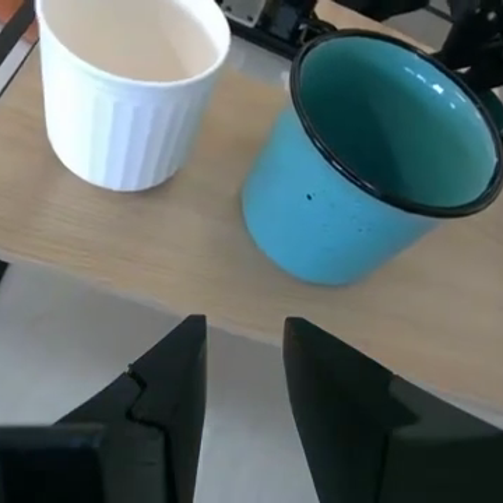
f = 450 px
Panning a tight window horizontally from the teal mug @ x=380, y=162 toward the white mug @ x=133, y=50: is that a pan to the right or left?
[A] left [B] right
[A] left
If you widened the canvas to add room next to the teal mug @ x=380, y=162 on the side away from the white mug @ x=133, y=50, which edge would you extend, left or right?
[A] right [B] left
[A] right
